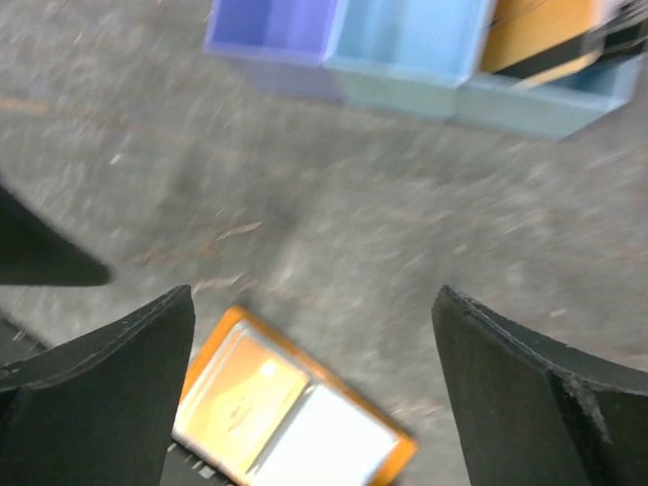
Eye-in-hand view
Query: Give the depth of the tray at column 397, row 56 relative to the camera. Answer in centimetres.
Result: 29.7 centimetres
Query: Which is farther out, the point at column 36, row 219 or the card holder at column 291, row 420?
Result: the card holder at column 291, row 420
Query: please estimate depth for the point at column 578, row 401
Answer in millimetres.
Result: 67 millimetres
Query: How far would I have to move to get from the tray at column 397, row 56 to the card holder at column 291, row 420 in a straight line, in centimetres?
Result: 26.0 centimetres
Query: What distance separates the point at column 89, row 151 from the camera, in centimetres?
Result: 34.7 centimetres
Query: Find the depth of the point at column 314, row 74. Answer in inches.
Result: 10.3 inches
